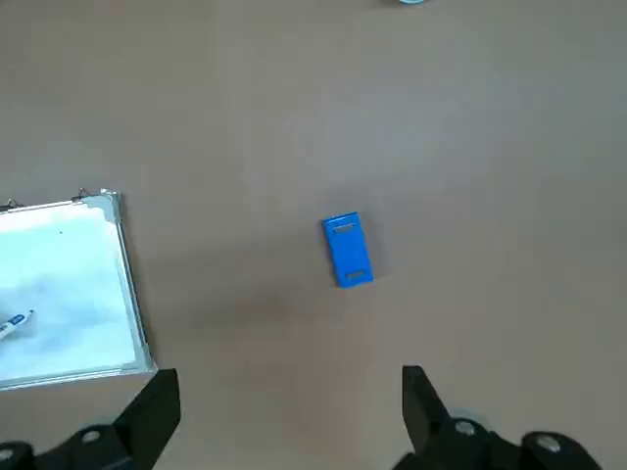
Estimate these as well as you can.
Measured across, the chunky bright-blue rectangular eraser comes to 2.1 in.
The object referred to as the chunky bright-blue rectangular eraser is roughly 4.2 in long.
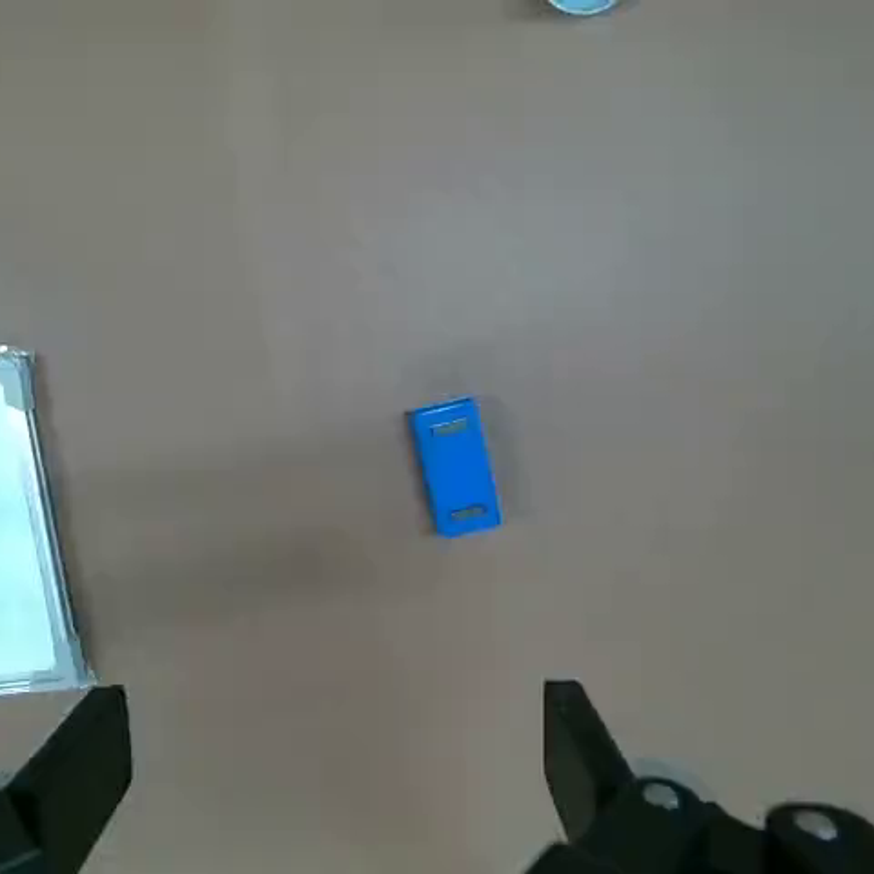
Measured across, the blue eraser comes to 2.1 in.
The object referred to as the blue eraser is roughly 4.2 in long.
